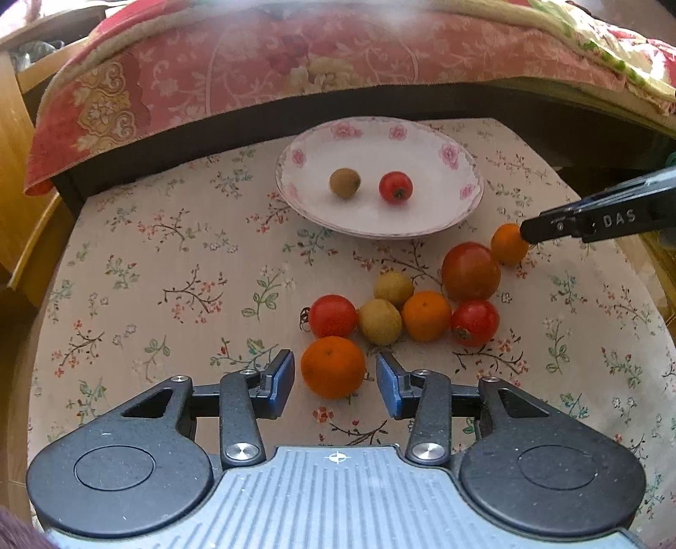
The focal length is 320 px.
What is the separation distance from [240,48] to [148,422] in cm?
35.3

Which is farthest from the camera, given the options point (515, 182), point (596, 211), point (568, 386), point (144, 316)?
point (515, 182)

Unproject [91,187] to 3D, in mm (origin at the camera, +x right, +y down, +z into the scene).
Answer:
(-314, -125, 298)

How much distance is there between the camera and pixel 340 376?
0.163 metres

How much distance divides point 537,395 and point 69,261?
1.415 feet

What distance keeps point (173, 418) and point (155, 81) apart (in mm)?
357

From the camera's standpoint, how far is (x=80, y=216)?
0.282 metres

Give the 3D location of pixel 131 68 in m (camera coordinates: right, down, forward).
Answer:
(-0.230, -0.243, 0.233)

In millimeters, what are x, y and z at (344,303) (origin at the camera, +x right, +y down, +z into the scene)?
(4, 11, 189)

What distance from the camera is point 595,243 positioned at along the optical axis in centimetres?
24.0

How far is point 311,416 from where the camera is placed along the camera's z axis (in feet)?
0.565

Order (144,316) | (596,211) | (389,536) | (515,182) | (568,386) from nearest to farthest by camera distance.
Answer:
(389,536), (596,211), (568,386), (144,316), (515,182)

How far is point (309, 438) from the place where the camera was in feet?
0.540

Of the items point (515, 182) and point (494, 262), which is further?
point (515, 182)

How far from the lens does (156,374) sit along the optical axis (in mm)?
183

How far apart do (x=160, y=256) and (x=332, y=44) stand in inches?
11.31

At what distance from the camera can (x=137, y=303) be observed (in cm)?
21.6

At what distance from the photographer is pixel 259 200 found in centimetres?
28.2

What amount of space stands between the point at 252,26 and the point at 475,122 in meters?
0.306

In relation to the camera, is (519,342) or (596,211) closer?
(596,211)

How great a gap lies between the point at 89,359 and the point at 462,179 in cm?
34.9

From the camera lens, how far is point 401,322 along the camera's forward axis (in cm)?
19.0

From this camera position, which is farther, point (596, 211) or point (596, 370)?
point (596, 370)
